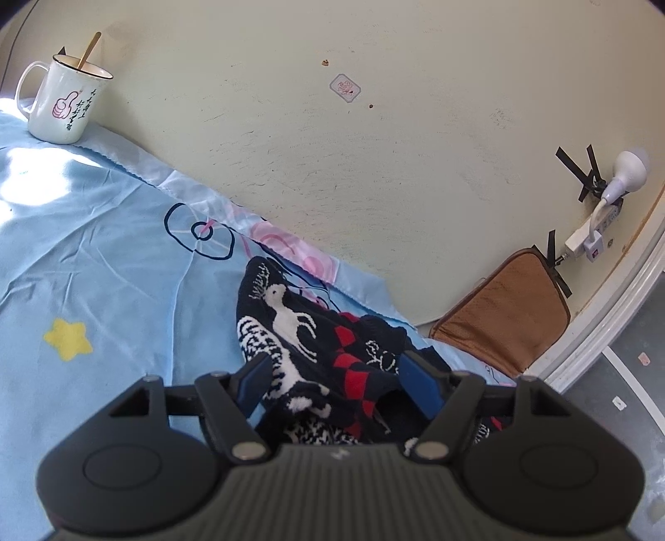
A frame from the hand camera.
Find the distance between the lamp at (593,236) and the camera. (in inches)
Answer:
Approximately 16.0 inches
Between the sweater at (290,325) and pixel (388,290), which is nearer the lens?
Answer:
The sweater at (290,325)
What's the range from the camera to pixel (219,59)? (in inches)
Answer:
Approximately 10.3 inches
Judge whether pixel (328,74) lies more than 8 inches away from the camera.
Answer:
Yes
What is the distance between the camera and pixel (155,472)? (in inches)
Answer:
Approximately 1.9 inches
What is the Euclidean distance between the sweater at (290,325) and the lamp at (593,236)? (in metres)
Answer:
Approximately 0.528 metres
